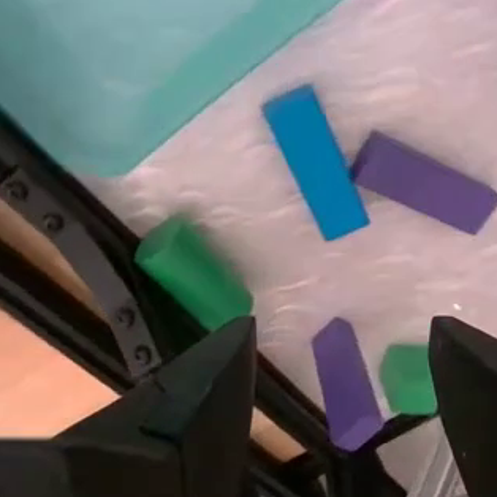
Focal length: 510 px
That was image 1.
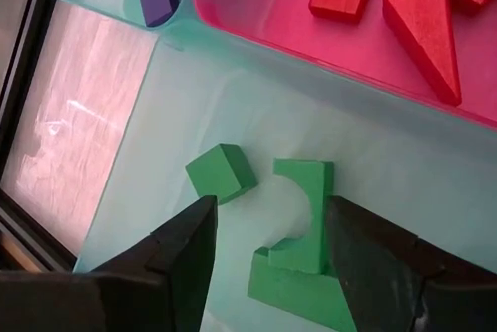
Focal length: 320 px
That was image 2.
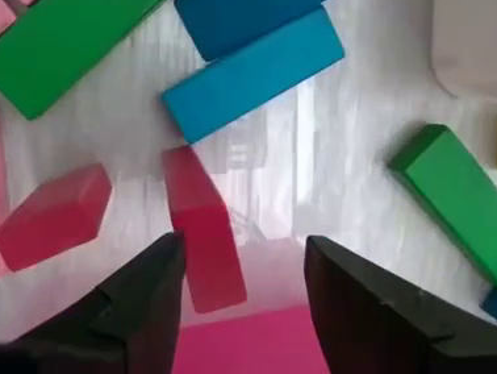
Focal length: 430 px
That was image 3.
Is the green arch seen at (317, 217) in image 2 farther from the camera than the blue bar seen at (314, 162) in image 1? No.
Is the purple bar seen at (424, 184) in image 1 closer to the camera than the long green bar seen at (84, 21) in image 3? No.
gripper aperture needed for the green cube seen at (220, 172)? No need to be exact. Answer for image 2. 0.04 m.
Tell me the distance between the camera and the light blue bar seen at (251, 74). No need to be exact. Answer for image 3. 0.18 m.
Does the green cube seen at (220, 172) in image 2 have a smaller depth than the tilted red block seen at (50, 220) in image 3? No.
